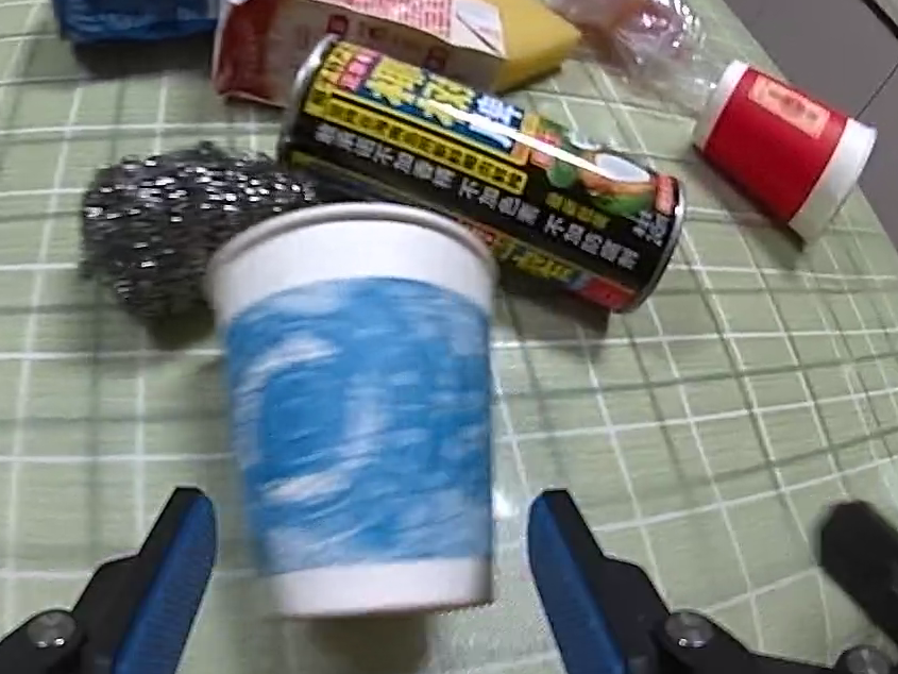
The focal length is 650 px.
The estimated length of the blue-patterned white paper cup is 0.09 meters.
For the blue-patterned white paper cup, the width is 0.06 meters.
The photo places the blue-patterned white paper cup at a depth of 0.14 meters.
